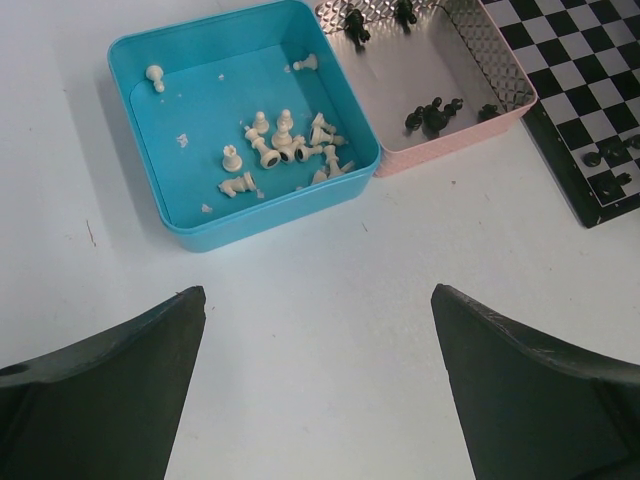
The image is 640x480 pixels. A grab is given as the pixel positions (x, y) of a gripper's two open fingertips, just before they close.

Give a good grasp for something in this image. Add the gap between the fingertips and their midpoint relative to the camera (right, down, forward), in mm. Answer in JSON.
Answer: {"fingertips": [[402, 129], [464, 101]], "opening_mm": 79, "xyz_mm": [113, -130, 396]}

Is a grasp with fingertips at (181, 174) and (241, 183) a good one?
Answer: No

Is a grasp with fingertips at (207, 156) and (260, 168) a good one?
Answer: Yes

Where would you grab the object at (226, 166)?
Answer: [[204, 158], [262, 167]]

